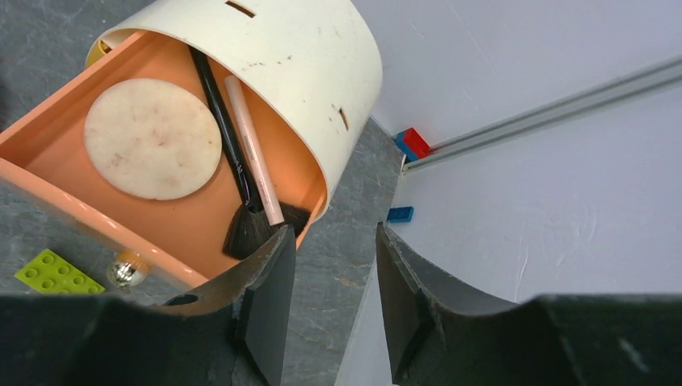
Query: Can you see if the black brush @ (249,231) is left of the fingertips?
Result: Yep.
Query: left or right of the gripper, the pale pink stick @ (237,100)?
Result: Left.
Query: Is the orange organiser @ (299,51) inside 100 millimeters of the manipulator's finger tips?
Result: Nope.
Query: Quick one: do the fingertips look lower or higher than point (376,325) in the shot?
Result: Higher.
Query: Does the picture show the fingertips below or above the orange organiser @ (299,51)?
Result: Below.
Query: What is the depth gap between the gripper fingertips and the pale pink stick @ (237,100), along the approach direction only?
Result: 16.0 centimeters.
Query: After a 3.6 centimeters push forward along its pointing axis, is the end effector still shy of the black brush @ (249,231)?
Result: Yep.
